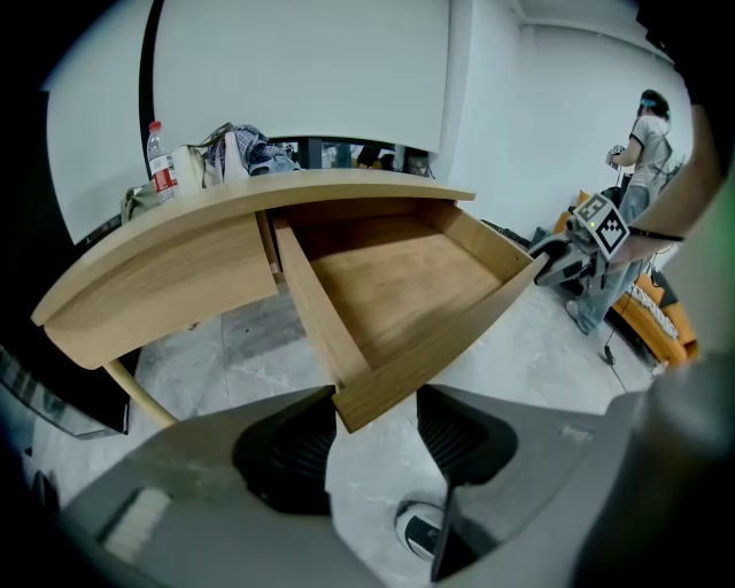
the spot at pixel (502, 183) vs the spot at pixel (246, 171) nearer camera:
spot at pixel (246, 171)
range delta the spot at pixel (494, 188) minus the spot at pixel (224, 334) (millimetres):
939
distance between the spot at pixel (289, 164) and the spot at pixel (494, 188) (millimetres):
1929
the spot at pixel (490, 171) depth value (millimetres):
1240
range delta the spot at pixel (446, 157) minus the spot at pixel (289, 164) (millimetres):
396
